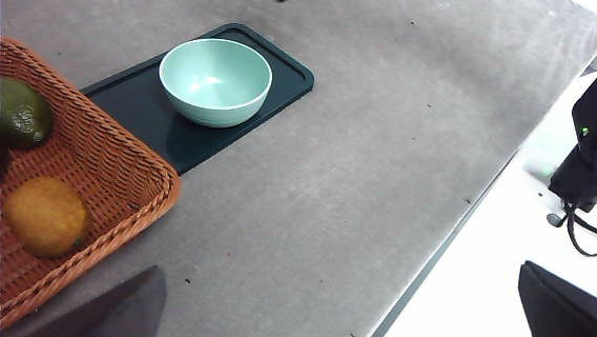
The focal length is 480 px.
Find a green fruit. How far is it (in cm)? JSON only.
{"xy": [23, 112], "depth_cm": 44.9}
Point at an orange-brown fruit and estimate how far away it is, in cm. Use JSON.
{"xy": [45, 214], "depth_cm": 39.0}
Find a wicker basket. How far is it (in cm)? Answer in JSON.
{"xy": [117, 173], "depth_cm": 45.7}
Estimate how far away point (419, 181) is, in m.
0.570
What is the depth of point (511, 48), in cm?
80.6
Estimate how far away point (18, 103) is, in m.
0.450
